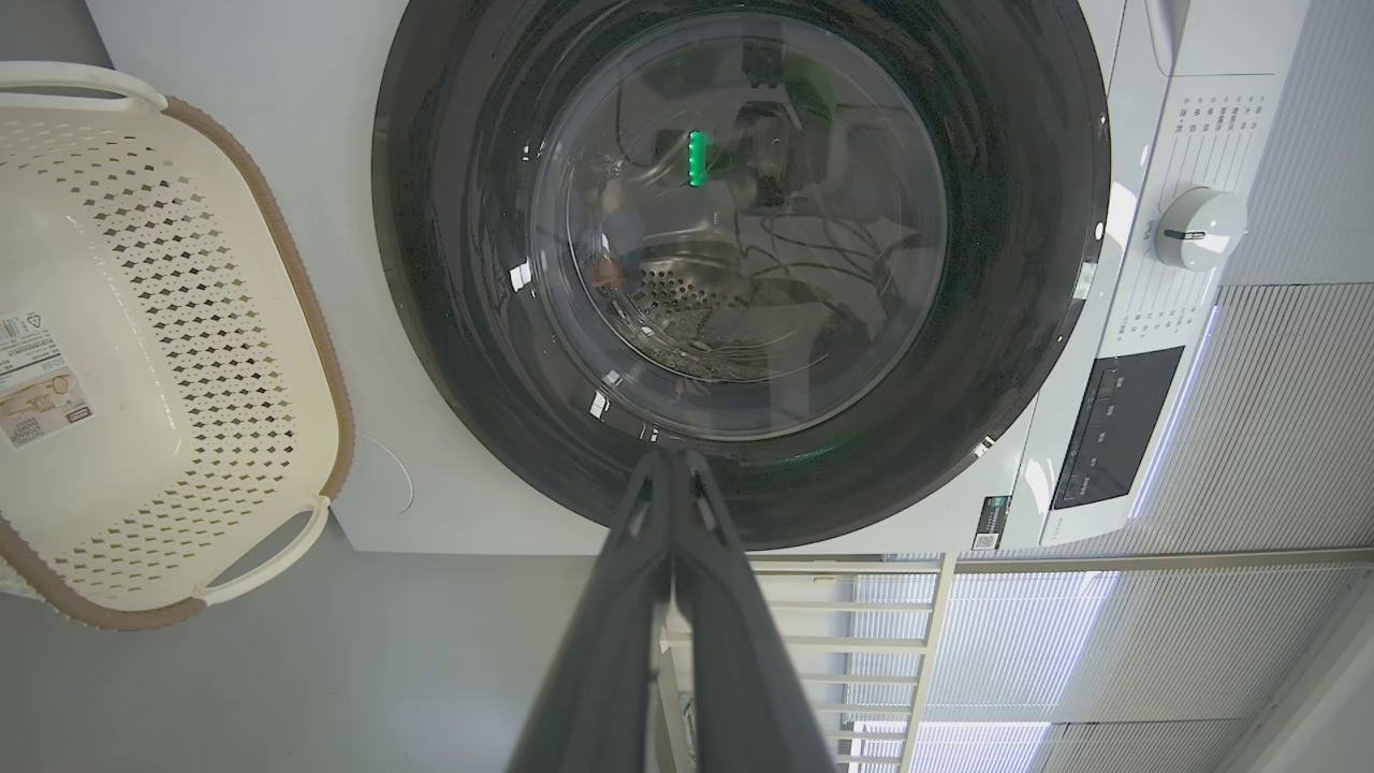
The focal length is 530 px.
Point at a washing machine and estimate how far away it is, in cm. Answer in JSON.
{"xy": [813, 239], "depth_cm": 36.4}
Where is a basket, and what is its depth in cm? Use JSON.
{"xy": [178, 425], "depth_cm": 39.5}
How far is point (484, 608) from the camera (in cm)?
82.8
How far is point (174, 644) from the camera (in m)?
0.377
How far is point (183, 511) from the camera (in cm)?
36.3
